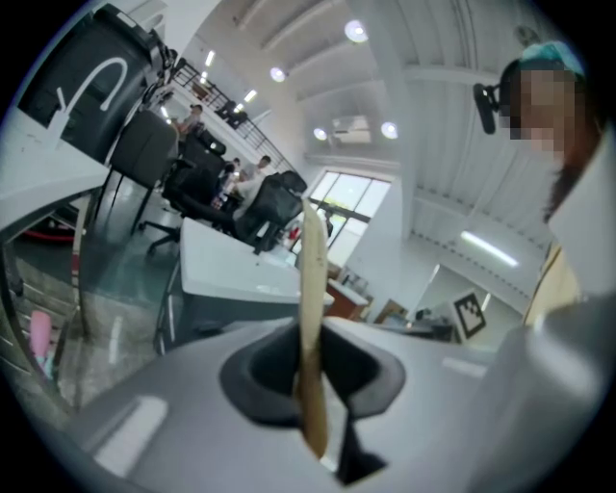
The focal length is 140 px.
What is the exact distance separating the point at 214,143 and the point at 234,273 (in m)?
1.559

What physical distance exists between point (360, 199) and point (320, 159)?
2714 millimetres

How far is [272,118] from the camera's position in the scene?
15.155ft

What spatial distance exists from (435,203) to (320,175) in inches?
205.26

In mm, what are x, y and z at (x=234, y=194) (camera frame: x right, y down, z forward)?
(-713, -484, 1240)

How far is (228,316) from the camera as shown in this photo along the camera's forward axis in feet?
1.028

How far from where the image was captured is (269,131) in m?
4.814

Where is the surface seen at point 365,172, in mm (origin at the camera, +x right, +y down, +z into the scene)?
(2202, -2912, 5194)

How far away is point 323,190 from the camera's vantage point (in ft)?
19.558

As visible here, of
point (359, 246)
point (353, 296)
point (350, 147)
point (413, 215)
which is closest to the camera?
point (353, 296)

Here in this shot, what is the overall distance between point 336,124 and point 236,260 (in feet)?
19.620

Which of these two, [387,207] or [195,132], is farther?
[387,207]

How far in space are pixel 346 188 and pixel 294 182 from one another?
493.7 cm

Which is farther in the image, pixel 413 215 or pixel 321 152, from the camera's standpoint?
pixel 321 152

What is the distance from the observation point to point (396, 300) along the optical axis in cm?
332.7

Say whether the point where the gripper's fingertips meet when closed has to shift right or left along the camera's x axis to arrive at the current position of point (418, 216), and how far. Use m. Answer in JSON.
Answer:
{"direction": "right", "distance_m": 2.421}

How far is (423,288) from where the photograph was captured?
3086 mm

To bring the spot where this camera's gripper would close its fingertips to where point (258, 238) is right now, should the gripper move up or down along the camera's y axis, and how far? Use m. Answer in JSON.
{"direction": "up", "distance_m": 0.124}

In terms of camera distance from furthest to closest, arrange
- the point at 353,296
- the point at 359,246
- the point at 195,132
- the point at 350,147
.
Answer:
the point at 350,147, the point at 359,246, the point at 353,296, the point at 195,132

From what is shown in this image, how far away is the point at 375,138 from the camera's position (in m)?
4.124

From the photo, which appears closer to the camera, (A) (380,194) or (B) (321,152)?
(A) (380,194)

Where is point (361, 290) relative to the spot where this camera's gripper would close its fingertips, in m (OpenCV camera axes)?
(1.367, 1.130, 3.541)

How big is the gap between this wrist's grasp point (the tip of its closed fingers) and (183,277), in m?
0.267

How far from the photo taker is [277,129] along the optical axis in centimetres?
491.7

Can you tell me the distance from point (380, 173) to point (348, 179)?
4.285 feet

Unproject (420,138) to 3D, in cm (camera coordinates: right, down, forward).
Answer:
(136.8, -134.1, 128.5)

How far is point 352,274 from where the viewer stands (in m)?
3.856
